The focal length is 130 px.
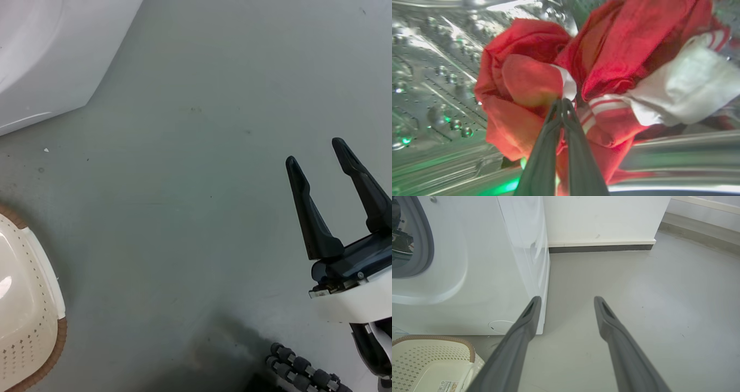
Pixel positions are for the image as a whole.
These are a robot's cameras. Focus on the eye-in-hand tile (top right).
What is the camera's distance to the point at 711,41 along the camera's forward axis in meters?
0.099

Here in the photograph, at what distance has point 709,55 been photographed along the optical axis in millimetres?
99

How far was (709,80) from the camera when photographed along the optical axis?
0.096 meters
